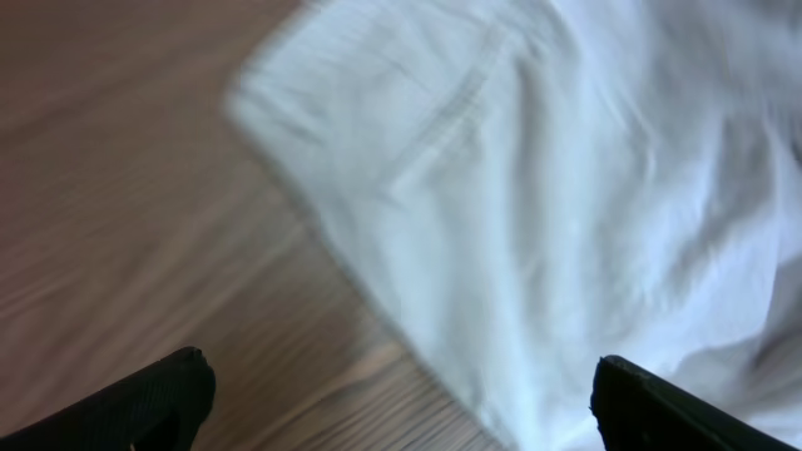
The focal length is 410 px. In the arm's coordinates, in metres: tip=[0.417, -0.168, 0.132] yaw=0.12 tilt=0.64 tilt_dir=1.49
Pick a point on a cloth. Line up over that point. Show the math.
Cloth: pixel (535, 152)
Going straight down, the gripper lands at: (365, 326)
Gap right in the image ≈ 0.108 m
Gap up in the image ≈ 0.110 m
Image right, in the arm's axes = (cos(yaw), sin(yaw)) = (cos(0.12), sin(0.12)) = (0.993, 0.120)
Image up, in the arm's axes = (-sin(yaw), cos(yaw)) = (-0.120, 0.993)
Move = gap right × image right + gap up × image up = 0.108 × (0.993, 0.120) + 0.110 × (-0.120, 0.993) = (0.094, 0.122) m
Goal = tip + move = (0.417, -0.168) + (0.094, 0.122) = (0.511, -0.046) m
Length of the move = √(0.094² + 0.122²) = 0.154 m
Lined up to begin with (within 0.02 m)? 0.154 ≥ 0.02, so no
